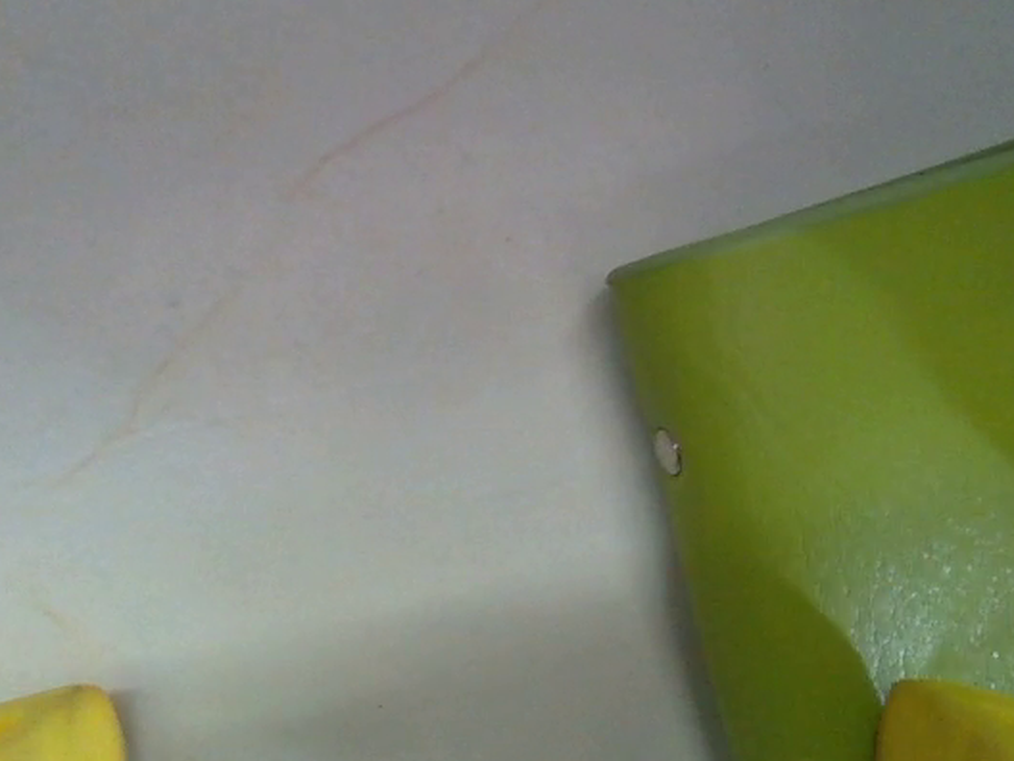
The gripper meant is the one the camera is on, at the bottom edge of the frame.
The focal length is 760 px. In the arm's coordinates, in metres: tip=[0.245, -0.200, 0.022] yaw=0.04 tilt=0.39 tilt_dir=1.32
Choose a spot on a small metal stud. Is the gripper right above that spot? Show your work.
Small metal stud: pixel (667, 448)
Where the gripper would land: (487, 693)
Offset right in the picture ≈ 0.021 m
Offset up in the picture ≈ 0.033 m
Picture right, in the arm's axes = (cos(yaw), sin(yaw)) = (cos(0.04), sin(0.04)) = (0.999, 0.040)
Picture up, in the arm's axes = (-sin(yaw), cos(yaw)) = (-0.040, 0.999)
Move = offset right × picture right + offset up × picture up = 0.021 × (0.999, 0.040) + 0.033 × (-0.040, 0.999) = (0.020, 0.034) m
Target = tip + move = (0.245, -0.200) + (0.020, 0.034) = (0.265, -0.166) m
Length of the move = √(0.020² + 0.034²) = 0.039 m
Lined up (within 0.02 m)? 0.039 ≥ 0.02, so no
